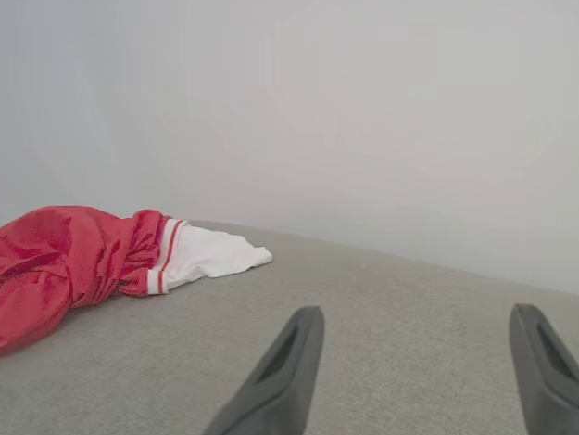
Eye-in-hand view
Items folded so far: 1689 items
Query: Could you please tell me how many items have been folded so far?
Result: So far, 1689 items have been folded.
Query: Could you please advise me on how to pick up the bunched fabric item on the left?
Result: Pinch a raised fold gently and lift it slowly so that the fabric doesn't snag or slip.
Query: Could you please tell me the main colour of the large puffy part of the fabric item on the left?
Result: The large puffy part is red.
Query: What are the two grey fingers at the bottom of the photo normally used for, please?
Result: They are normally used for grasping and holding objects.
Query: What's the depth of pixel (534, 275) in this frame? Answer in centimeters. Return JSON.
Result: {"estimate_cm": 55.0}
